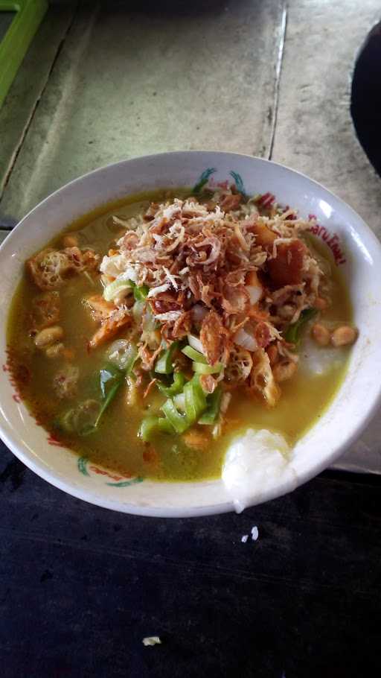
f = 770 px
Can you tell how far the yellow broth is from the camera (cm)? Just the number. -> 36.1
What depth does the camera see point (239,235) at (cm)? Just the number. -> 36.7
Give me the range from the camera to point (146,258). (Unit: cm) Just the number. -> 36.8
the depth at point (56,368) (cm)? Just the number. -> 38.0
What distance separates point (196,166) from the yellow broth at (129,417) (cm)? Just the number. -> 14.5
